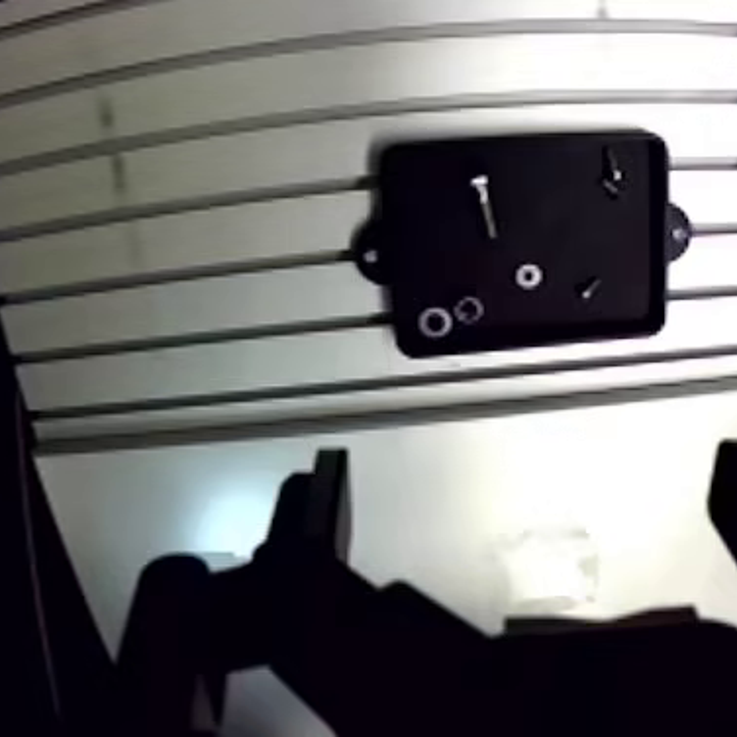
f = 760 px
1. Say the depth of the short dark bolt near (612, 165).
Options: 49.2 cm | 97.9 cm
49.2 cm
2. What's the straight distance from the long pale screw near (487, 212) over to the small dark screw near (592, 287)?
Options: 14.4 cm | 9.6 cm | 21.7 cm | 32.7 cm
9.6 cm
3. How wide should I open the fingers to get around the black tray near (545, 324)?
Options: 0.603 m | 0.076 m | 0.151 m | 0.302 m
0.151 m
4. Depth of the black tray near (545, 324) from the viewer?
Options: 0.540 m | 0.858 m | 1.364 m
0.540 m
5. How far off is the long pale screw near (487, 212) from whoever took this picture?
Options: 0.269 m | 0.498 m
0.498 m
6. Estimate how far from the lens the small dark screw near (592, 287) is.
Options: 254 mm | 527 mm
527 mm
